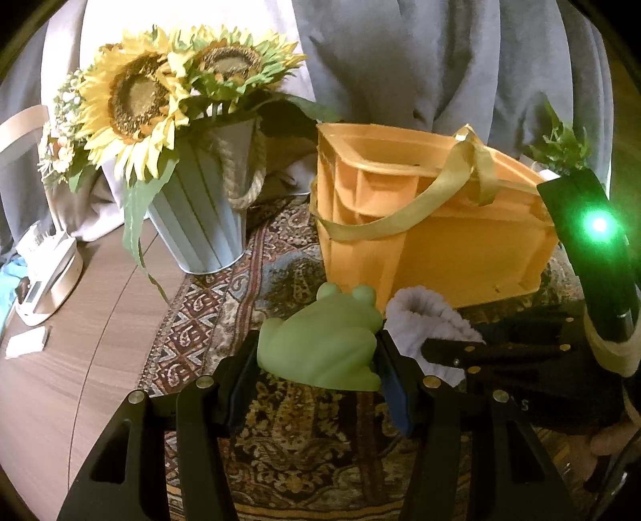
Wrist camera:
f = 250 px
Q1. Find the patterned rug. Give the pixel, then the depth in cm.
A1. (208, 321), 22 centimeters

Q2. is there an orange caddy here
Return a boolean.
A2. True

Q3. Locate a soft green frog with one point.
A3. (324, 345)

